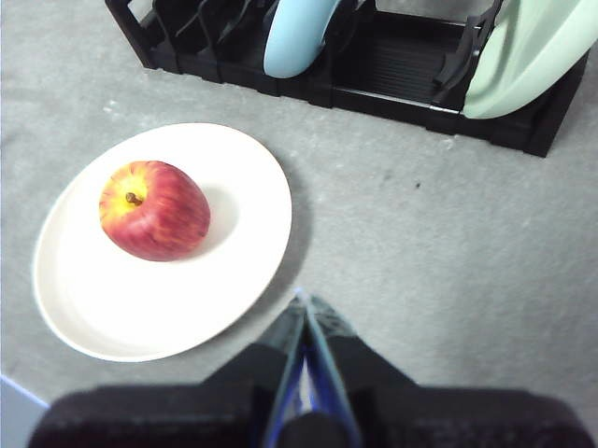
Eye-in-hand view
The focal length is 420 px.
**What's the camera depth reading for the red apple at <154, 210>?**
Approximately 27.8 centimetres.

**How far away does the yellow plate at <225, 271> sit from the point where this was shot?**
I'd say 31.7 centimetres.

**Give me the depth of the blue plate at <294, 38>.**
Roughly 29.0 centimetres.

